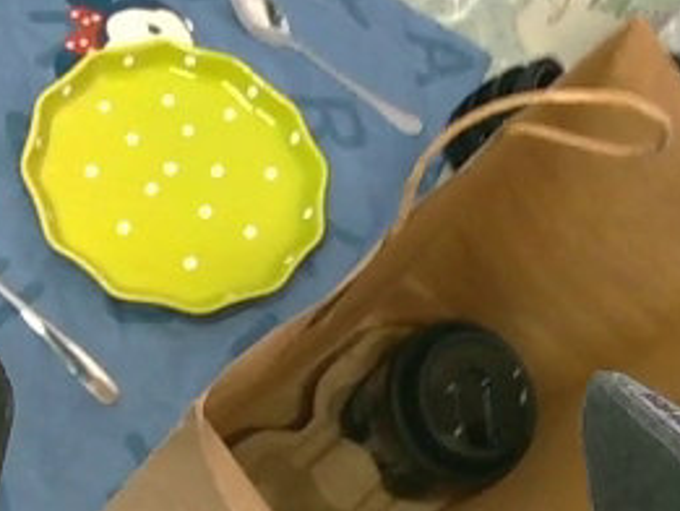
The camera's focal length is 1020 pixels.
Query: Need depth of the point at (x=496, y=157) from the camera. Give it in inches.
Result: 17.8 in or so.
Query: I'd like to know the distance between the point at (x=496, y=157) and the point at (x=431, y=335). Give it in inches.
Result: They're about 5.2 in apart.
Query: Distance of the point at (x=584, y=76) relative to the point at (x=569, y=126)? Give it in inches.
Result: My estimate is 1.0 in.
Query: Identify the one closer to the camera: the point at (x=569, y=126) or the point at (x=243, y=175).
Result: The point at (x=569, y=126) sits closer.
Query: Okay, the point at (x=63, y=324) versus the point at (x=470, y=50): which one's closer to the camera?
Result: The point at (x=63, y=324), by the look of it.
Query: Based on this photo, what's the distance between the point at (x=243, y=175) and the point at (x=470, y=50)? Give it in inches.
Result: Roughly 9.4 in in a straight line.
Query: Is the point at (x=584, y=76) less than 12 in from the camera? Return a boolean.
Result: false
